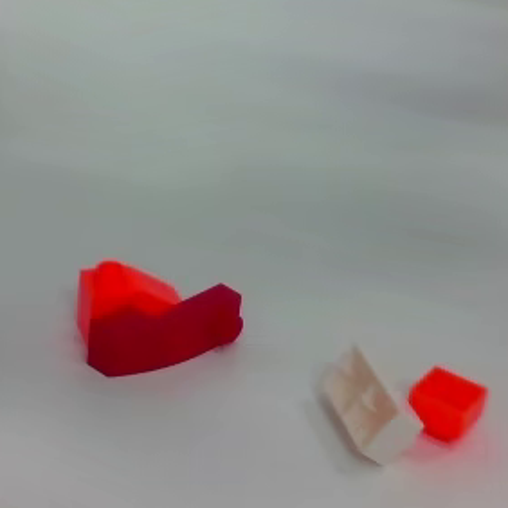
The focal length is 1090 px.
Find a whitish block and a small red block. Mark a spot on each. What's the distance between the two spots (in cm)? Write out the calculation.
Whitish block: pixel (381, 424), depth ≈ 28.6 cm
Small red block: pixel (445, 400), depth ≈ 29.5 cm
Offset in the image plane ≈ 2.0 cm
Depth offset = 29.5 - 28.6 = 0.9 cm
Total distance = √(offset in the image plane² + depth offset²) = √(2.0² + 0.9²) = 2.2 cm
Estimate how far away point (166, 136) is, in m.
0.480
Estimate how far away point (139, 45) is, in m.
0.592
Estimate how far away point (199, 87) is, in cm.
53.9
